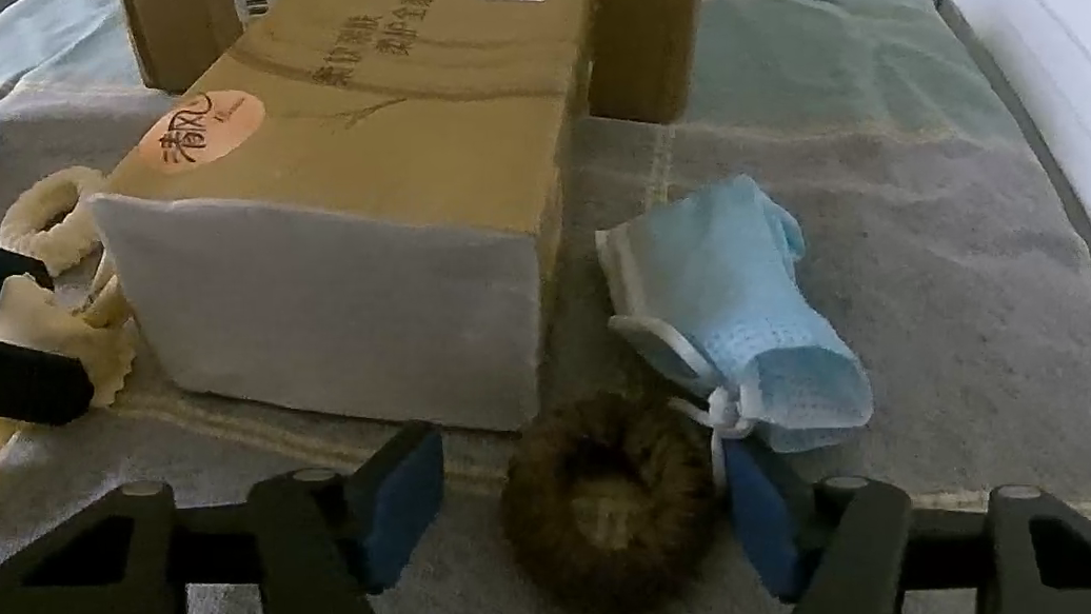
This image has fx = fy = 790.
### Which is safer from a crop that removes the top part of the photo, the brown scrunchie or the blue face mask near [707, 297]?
the brown scrunchie

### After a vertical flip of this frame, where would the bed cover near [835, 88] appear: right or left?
right

